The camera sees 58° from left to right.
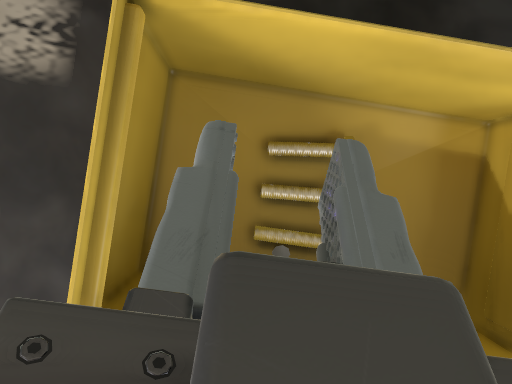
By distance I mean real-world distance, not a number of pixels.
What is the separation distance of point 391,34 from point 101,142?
0.13 metres

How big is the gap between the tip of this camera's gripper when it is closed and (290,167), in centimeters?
15.7

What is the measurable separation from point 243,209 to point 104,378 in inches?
9.85

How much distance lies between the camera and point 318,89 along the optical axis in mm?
304

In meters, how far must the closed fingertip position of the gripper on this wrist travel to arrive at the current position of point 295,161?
0.16

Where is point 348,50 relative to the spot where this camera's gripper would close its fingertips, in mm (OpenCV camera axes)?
(36, -59, 65)

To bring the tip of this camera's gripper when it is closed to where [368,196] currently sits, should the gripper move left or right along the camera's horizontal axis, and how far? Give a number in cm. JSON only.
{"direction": "right", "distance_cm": 2.2}

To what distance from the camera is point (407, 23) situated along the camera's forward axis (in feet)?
1.05

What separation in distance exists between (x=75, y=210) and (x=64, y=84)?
85 millimetres

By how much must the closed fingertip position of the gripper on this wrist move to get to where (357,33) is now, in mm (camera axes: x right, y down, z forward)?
(36, -59, 42)

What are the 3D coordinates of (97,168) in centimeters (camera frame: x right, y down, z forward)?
(-6.7, -1.0, 19.4)

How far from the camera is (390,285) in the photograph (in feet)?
0.18

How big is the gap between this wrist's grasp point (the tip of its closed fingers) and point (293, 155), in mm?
150

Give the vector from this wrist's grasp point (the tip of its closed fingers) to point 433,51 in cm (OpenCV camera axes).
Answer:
(7.1, -5.4, 4.9)

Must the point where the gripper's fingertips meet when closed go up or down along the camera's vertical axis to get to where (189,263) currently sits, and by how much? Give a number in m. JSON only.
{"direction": "down", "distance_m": 0.024}

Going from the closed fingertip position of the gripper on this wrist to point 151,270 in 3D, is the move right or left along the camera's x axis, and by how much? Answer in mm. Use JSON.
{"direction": "left", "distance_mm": 29}

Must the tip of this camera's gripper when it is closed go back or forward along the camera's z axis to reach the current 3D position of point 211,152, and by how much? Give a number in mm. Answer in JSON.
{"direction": "back", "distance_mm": 26}

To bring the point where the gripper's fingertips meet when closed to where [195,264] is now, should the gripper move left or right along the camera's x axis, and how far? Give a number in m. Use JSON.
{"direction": "left", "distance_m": 0.021}

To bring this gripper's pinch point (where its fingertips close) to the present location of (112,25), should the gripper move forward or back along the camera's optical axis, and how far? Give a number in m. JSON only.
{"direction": "forward", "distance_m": 0.030}

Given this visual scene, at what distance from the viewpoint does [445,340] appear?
0.05m
